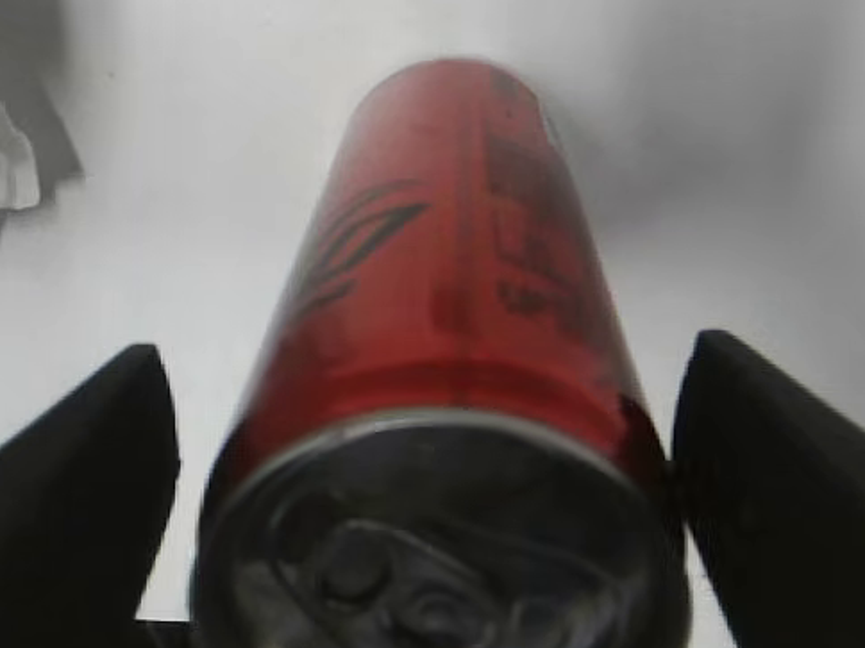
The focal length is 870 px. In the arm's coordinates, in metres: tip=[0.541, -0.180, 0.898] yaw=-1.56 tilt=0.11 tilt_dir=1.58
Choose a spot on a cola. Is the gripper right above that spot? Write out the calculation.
Cola: pixel (442, 279)
Where the gripper would land: (427, 412)
Gap right in the picture: about 0.002 m
Gap up in the picture: about 0.024 m
Picture right, in the arm's axes = (cos(yaw), sin(yaw)) = (cos(-1.56), sin(-1.56)) = (0.011, -1.000)
Picture up, in the arm's axes = (-sin(yaw), cos(yaw)) = (1.000, 0.011)
Move = gap right * picture right + gap up * picture up = 0.002 * (0.011, -1.000) + 0.024 * (1.000, 0.011) = (0.024, -0.002) m
Target = tip + move = (0.541, -0.180) + (0.024, -0.002) = (0.565, -0.182) m
Length of the move = sqrt(0.024^2 + (-0.002)^2) = 0.024 m
Lined up (within 0.02 m)? 0.024 >= 0.02, so no
